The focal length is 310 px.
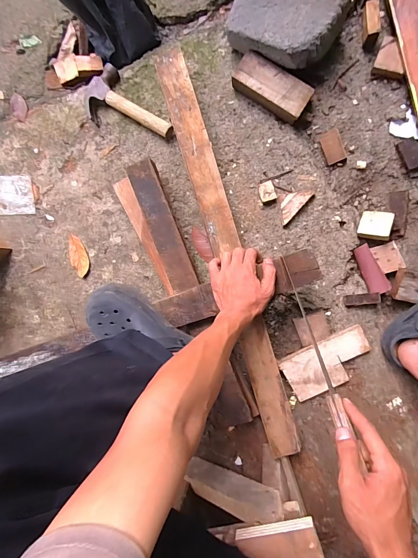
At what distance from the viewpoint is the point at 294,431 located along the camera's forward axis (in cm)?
59.8

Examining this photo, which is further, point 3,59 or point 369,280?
point 3,59

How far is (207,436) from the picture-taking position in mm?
728

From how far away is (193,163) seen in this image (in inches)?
23.70

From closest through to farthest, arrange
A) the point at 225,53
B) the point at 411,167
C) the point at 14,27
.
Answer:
the point at 411,167, the point at 225,53, the point at 14,27

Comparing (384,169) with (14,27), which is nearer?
(384,169)

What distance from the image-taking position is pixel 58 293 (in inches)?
29.79

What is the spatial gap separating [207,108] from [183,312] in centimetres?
43.8

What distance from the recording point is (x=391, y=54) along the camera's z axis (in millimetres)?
584

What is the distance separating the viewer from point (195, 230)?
2.265 ft

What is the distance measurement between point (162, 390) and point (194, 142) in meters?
0.472

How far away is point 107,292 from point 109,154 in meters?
0.357

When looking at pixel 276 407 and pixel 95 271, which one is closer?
pixel 276 407

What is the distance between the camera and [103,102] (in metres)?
0.706

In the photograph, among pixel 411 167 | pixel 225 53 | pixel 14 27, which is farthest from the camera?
pixel 14 27

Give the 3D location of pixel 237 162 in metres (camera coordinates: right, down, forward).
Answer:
(0.060, -0.249, 0.669)

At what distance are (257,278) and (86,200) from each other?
17.96 inches

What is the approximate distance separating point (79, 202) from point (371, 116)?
65.1 cm

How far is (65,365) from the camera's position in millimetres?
409

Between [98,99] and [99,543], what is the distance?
30.43 inches

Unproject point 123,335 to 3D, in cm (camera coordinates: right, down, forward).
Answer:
(-14.3, 9.4, 52.7)

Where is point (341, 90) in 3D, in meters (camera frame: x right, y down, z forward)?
(0.266, -0.377, 0.628)

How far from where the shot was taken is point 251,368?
1.980 feet
